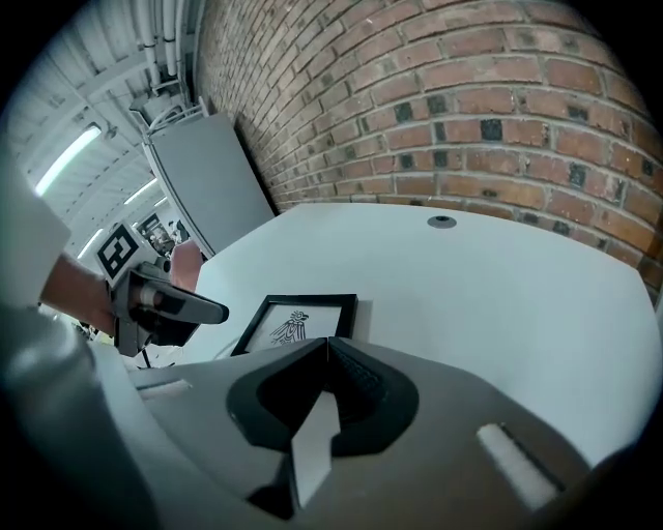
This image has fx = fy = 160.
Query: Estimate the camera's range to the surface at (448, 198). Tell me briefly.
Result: Roughly 30.3 centimeters from the viewpoint.
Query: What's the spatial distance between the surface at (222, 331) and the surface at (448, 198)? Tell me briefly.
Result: About 55.7 centimeters.
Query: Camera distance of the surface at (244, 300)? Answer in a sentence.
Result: The camera is 29.0 centimeters from the surface at (244, 300).
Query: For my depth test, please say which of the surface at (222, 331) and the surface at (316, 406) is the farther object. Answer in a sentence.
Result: The surface at (222, 331) is deeper.
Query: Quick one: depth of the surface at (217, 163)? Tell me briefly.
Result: About 74.2 centimeters.
